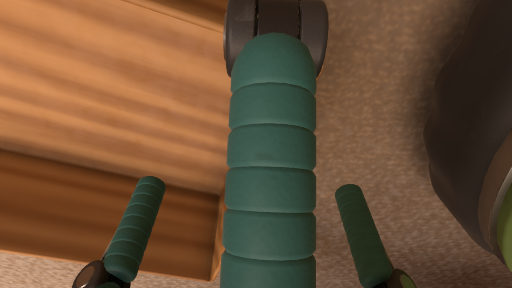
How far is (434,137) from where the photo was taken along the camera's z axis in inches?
13.68

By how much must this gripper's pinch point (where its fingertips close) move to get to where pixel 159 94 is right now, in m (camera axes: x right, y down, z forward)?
(-0.128, -0.065, 0.253)

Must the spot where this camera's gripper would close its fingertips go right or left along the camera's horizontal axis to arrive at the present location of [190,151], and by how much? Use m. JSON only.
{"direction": "left", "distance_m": 0.101}

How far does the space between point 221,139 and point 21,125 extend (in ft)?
0.942

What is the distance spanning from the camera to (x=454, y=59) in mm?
310

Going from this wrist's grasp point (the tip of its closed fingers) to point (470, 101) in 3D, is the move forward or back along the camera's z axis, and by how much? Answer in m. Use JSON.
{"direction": "forward", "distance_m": 0.148}

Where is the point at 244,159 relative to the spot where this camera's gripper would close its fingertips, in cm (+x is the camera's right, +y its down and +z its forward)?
(-0.1, 0.3, -9.1)

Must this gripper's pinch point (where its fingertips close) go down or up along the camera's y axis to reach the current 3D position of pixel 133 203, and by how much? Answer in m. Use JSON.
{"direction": "down", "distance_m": 0.027}

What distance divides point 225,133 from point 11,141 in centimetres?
32.3

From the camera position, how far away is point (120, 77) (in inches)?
14.50

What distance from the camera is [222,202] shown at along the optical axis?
0.464 meters

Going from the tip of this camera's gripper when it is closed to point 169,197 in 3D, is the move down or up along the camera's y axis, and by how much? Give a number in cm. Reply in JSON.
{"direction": "down", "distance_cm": 8.8}

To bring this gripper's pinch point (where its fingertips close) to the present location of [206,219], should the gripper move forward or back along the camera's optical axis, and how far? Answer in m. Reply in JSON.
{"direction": "forward", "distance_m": 0.333}

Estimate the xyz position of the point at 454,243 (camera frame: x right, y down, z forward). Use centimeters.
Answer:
(43.0, 21.5, 62.5)

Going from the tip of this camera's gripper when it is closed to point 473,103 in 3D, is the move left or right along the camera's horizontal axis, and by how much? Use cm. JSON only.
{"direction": "right", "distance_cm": 20.8}

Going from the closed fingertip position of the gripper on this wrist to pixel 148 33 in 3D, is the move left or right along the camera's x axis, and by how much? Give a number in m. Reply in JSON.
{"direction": "left", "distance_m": 0.123}

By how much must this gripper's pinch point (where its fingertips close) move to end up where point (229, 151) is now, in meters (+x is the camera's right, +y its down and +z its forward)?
(-0.003, 0.001, -0.088)

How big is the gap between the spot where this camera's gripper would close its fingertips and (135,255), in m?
0.067

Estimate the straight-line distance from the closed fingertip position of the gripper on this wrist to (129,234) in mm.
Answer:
64

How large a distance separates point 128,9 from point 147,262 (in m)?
0.313
